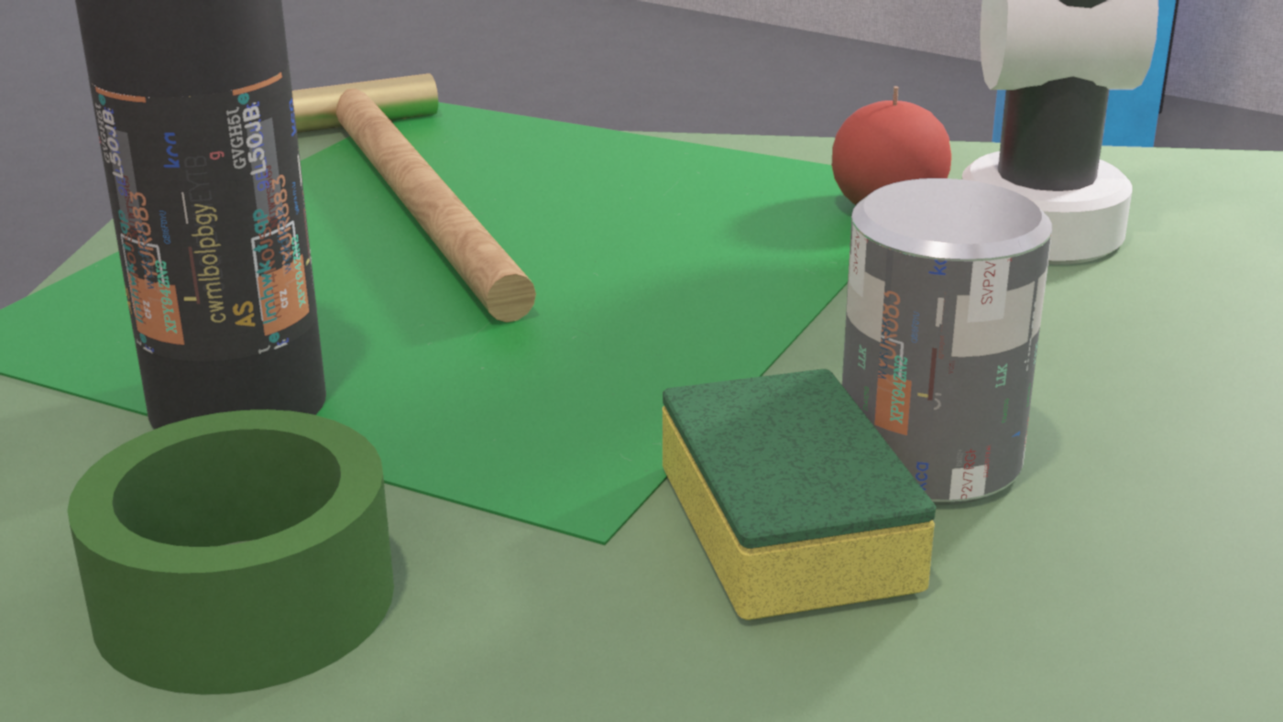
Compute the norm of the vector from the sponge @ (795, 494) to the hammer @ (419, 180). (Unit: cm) approximately 38.4 cm
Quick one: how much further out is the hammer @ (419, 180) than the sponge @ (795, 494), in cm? approximately 30.9 cm
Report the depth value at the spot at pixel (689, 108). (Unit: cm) approximately 323.9 cm
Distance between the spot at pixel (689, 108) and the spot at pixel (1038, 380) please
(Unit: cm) approximately 260.2 cm
